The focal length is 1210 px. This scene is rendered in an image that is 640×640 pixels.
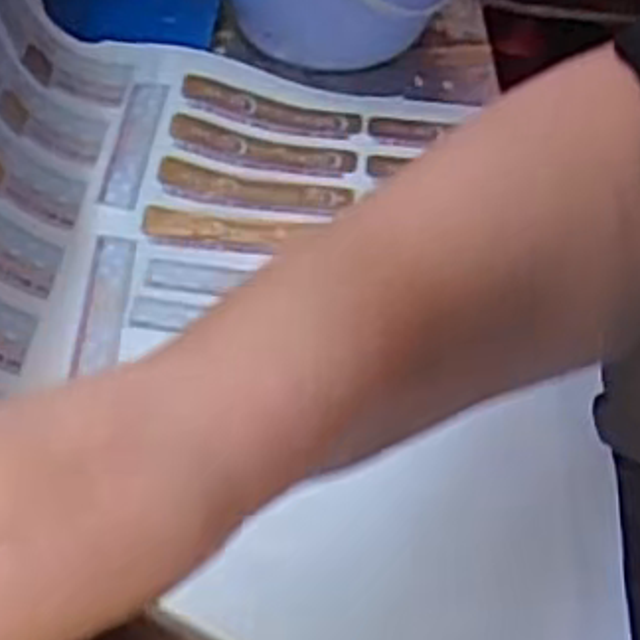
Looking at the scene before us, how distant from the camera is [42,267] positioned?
51.4 centimetres

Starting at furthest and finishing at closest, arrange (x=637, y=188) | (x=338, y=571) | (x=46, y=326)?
(x=46, y=326) > (x=338, y=571) > (x=637, y=188)

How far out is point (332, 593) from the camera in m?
0.416

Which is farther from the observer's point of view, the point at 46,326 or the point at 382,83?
the point at 382,83

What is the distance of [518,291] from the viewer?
1.053ft

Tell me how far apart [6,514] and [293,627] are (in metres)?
0.208

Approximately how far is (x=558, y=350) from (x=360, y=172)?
23.9cm

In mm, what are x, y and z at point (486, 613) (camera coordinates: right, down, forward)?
(57, 100, 422)

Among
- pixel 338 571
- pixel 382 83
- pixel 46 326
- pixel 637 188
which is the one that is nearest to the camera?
pixel 637 188

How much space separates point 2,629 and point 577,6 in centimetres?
121.9

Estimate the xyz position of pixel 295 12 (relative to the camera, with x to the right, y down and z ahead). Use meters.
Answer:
(-0.013, -0.164, 0.639)

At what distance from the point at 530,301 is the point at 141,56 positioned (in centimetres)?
34.0

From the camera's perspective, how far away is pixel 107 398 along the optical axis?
9.62 inches

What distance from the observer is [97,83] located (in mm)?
594

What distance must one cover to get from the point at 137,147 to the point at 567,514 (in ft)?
0.862

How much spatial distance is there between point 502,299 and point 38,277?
0.255 meters

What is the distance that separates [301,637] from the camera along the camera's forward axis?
407mm

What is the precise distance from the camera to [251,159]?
585 mm

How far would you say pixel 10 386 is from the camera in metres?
0.472

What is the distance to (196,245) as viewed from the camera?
54.0cm

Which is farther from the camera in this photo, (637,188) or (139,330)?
(139,330)

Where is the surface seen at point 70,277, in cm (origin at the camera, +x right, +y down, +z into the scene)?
(-10.8, -1.8, 51.8)
